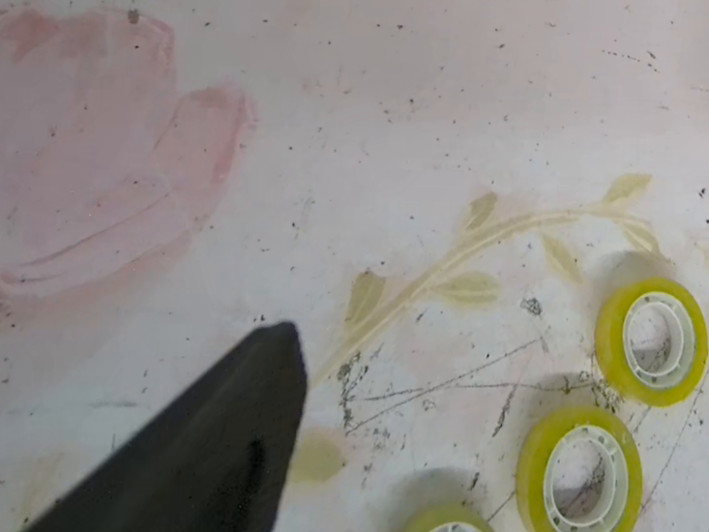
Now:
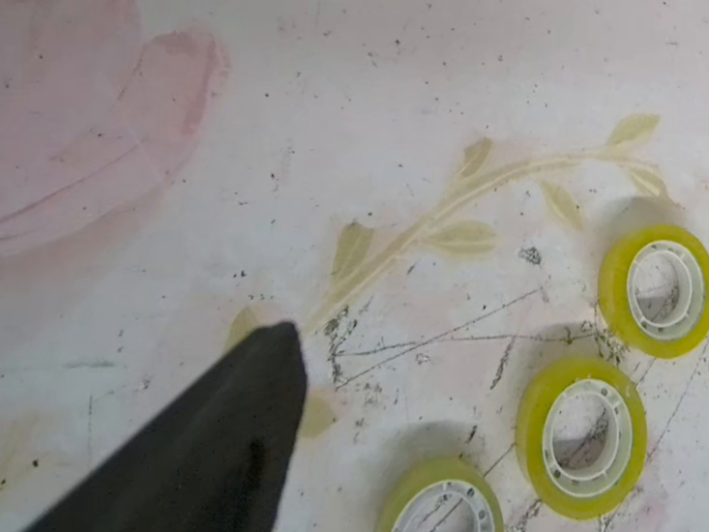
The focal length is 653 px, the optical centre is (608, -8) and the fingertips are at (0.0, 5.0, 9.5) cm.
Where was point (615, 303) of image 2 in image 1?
[612, 353]
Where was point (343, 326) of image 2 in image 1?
[355, 371]
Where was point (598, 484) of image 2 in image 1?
[595, 530]
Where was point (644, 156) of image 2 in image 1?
[637, 213]
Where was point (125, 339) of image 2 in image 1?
[149, 380]
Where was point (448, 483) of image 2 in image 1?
[453, 526]
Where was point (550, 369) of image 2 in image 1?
[550, 418]
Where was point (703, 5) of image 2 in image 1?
[691, 72]
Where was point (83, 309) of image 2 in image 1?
[111, 349]
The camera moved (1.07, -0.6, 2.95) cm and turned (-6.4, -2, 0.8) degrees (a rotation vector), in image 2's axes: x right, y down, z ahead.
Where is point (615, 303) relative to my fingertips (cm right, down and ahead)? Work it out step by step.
In image 1: (612, 353)
Lens distortion: small, but non-square pixels can throw off triangulation
Estimated depth ≈ 26.7 cm
Right of the camera ≈ 0.3 cm
Down from the camera ≈ 11.9 cm
From the fingertips = (right, down, depth) − fingertips = (0.3, 11.9, 26.7) − (0.0, 5.0, 9.5) = (0.3, 6.9, 17.2) cm
Between the fingers? no
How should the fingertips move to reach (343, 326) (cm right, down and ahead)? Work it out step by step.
In image 1: (355, 371)
Lens distortion: small
Corrected for the turn = (355, 371) rotated by (6.4, 2, -0.8) degrees = (398, 278)
Parallax in x = 398 − 343 = 55 px
Pixels from centre = 398 − 608 = -210 px
Depth = (focal length × move right − pixels from centre × move ahead) / parallax = (653 × 1.07 − (-210) × 2.95) / 55 = (698.71 − (-619.5)) / 55 = 1318.21 / 55 = 24.0 cm
Right of the camera ≈ -9.7 cm
Down from the camera ≈ 11.5 cm
From the fingertips = (right, down, depth) − fingertips = (-9.7, 11.5, 24.0) − (0.0, 5.0, 9.5) = (-9.7, 6.5, 14.5) cm
Between the fingers? no
